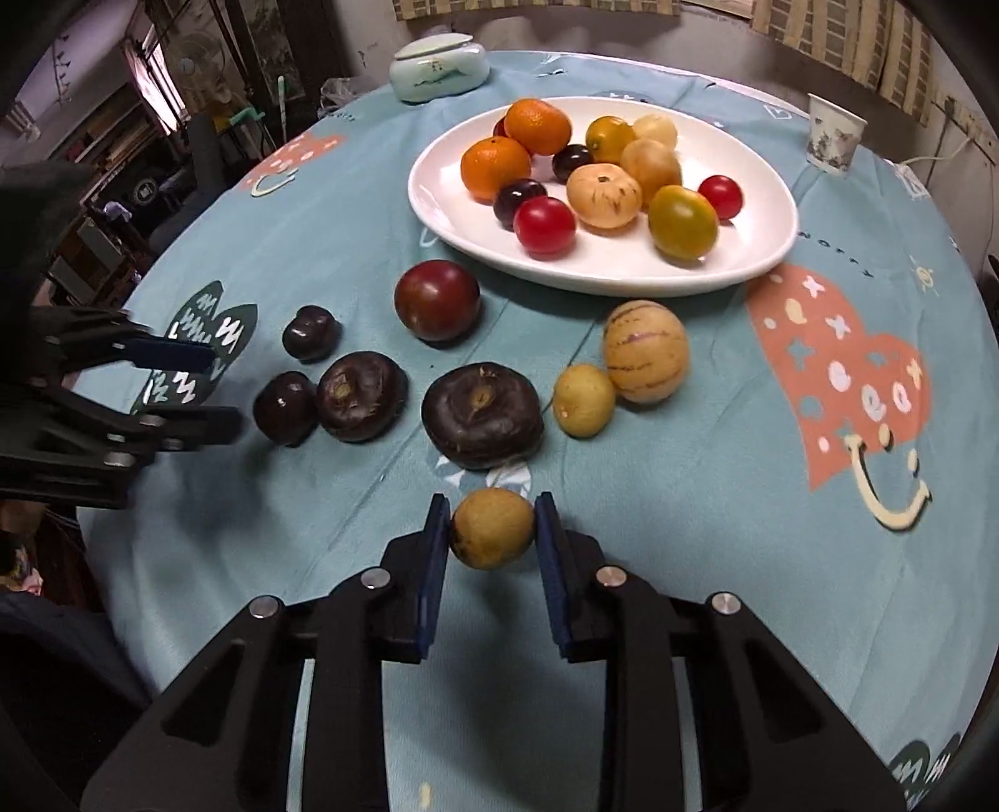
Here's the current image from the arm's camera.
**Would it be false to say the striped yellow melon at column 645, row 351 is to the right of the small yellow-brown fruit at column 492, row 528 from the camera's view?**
No.

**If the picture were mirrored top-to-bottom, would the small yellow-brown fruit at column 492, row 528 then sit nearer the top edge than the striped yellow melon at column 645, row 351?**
Yes.

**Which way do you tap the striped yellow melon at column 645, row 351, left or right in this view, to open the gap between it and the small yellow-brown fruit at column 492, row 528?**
Right.

